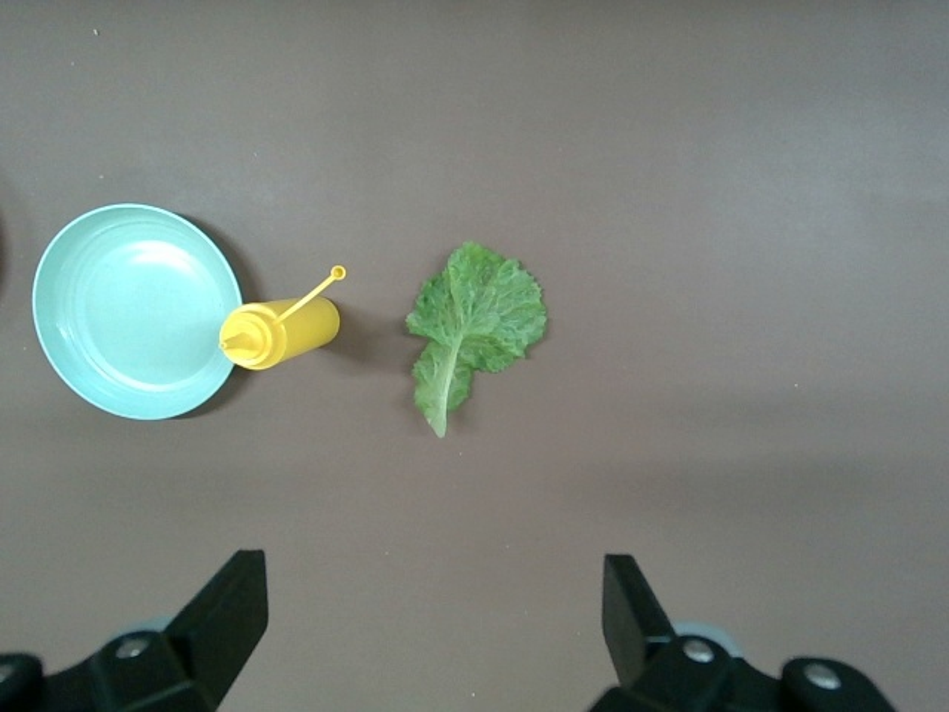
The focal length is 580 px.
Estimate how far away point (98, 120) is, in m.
0.52
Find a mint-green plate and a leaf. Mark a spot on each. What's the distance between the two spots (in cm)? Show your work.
Mint-green plate: pixel (137, 292), depth ≈ 53.9 cm
Leaf: pixel (479, 312), depth ≈ 52.1 cm
Gap across the image ≈ 32.5 cm
Depth gap = 53.9 − 52.1 = 1.8 cm
Distance = √(gap across the image² + depth gap²) = √(32.5² + 1.8²) = 32.5 cm
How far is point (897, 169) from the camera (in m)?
0.51
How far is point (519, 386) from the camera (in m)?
0.55
